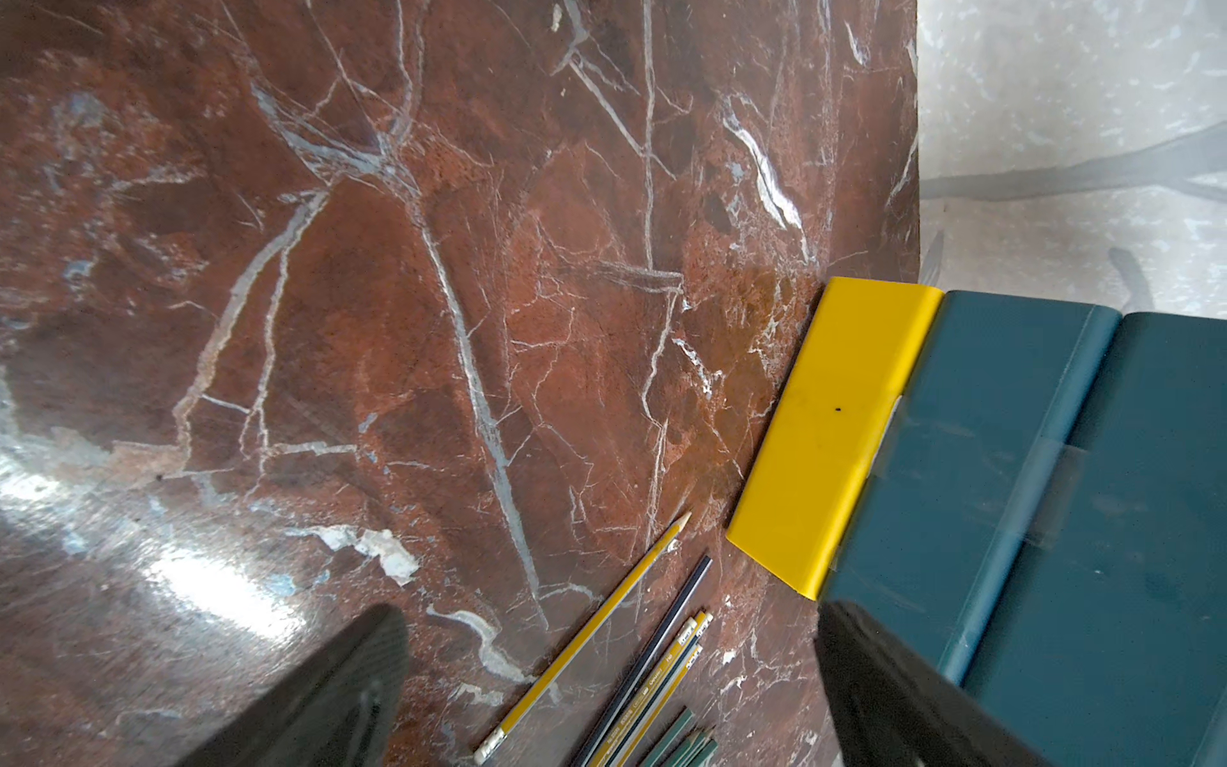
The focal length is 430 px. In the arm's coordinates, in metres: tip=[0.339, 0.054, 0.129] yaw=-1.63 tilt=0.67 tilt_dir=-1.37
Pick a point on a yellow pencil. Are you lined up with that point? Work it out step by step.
Yellow pencil: at (598, 619)
Spot straight below the gripper: (445, 437)
Offset right in the picture ≈ 0.076 m
Offset up in the picture ≈ -0.134 m
Picture right, in the arm's axes = (cos(yaw), sin(yaw)) = (cos(-1.63), sin(-1.63)) = (-0.059, -0.998)
Picture up, in the arm's axes = (-sin(yaw), cos(yaw)) = (0.998, -0.059)
Move = offset right × picture right + offset up × picture up = 0.076 × (-0.059, -0.998) + (-0.134) × (0.998, -0.059) = (-0.138, -0.068) m
Goal = tip + move = (0.339, 0.054) + (-0.138, -0.068) = (0.201, -0.014) m
Length of the move = √((-0.138)² + (-0.068)²) = 0.154 m
Lined up (within 0.02 m)? 0.154 ≥ 0.02, so no
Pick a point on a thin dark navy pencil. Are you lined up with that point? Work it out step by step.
Thin dark navy pencil: at (645, 659)
Spot straight below the gripper: (445, 437)
Offset right in the picture ≈ 0.118 m
Offset up in the picture ≈ -0.194 m
Picture right, in the arm's axes = (cos(yaw), sin(yaw)) = (cos(-1.63), sin(-1.63)) = (-0.059, -0.998)
Picture up, in the arm's axes = (-sin(yaw), cos(yaw)) = (0.998, -0.059)
Move = offset right × picture right + offset up × picture up = 0.118 × (-0.059, -0.998) + (-0.194) × (0.998, -0.059) = (-0.201, -0.106) m
Goal = tip + move = (0.339, 0.054) + (-0.201, -0.106) = (0.138, -0.052) m
Length of the move = √((-0.201)² + (-0.106)²) = 0.227 m
Lined up (within 0.02 m)? 0.227 ≥ 0.02, so no
